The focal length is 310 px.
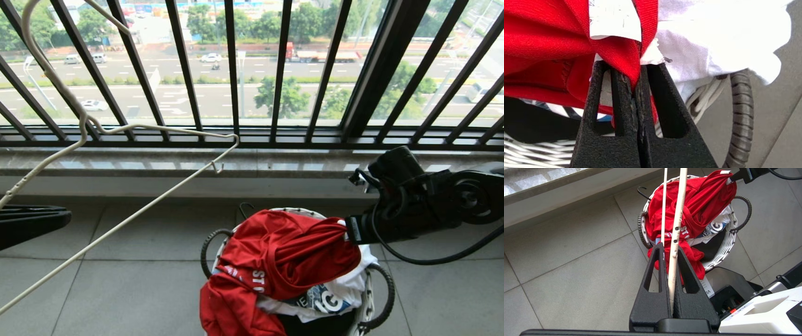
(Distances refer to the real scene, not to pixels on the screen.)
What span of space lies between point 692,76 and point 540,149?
8.55 inches

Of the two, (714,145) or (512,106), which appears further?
(714,145)

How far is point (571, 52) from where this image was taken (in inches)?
5.58

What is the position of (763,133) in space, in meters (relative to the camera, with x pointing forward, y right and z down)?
(0.710, 0.227, 0.101)

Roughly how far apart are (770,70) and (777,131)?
1.713 feet

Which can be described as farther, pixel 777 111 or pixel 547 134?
pixel 777 111

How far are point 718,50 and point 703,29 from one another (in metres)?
0.016

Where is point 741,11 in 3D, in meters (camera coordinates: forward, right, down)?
(0.190, 0.052, -0.043)

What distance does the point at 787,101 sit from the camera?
2.162ft

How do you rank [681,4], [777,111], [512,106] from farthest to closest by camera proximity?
[777,111] > [512,106] > [681,4]

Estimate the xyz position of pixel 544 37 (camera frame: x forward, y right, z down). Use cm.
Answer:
(14.1, -5.2, -2.2)

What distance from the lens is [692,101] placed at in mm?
251

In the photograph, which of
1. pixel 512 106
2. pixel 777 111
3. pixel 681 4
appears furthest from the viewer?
pixel 777 111

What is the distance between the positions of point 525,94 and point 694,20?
12.2 centimetres

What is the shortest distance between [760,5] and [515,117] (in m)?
0.251

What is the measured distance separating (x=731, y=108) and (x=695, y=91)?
45.0 cm

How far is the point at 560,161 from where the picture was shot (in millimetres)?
334

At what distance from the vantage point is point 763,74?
21.9cm

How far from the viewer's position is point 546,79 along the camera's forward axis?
0.652 feet

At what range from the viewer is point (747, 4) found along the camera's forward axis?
18.8 centimetres

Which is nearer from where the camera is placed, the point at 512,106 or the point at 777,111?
the point at 512,106

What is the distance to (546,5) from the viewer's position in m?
0.136

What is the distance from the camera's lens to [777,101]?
0.663 m
